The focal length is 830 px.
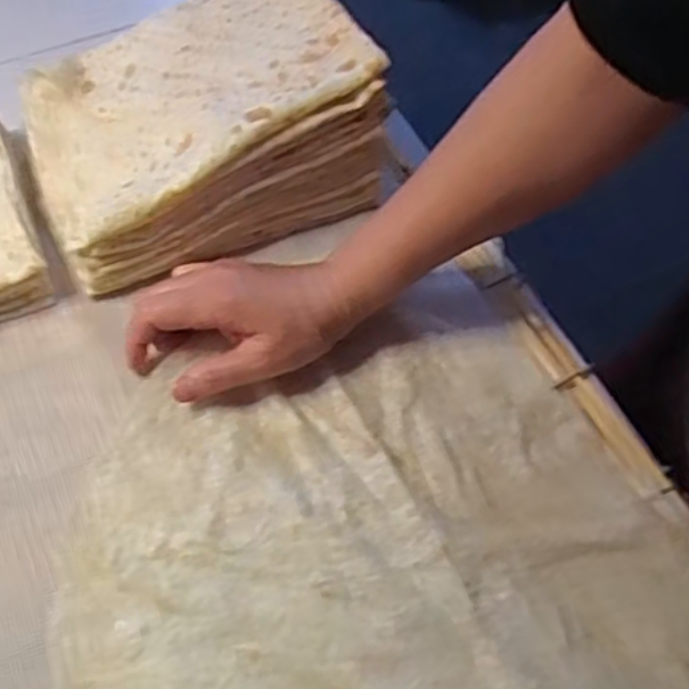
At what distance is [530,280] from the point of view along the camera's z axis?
57.9 cm

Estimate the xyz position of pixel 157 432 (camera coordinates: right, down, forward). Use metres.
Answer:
(-0.116, 0.053, 0.501)

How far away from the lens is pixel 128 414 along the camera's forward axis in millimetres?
505

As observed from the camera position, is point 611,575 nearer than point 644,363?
Yes

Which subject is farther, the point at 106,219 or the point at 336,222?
the point at 336,222

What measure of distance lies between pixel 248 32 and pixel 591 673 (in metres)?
0.440

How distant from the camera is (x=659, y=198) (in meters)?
0.576

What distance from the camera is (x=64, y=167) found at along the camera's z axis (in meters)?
0.567

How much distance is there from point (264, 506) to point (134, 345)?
125 millimetres

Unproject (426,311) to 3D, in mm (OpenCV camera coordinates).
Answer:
(53, -23, 568)

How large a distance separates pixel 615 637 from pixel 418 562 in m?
0.107

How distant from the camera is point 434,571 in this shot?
469 mm

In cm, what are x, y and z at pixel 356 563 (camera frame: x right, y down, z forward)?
(0.5, 12.2, 47.1)

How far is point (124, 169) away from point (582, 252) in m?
0.314

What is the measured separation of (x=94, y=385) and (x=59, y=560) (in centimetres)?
11.2

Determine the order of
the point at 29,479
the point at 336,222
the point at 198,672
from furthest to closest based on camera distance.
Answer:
the point at 336,222, the point at 29,479, the point at 198,672

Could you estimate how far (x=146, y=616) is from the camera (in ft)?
1.464

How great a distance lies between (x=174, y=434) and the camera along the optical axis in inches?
19.75

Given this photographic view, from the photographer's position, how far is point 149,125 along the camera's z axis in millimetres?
543

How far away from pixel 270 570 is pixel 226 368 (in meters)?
0.119

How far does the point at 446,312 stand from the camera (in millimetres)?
568

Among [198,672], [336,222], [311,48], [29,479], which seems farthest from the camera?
[336,222]
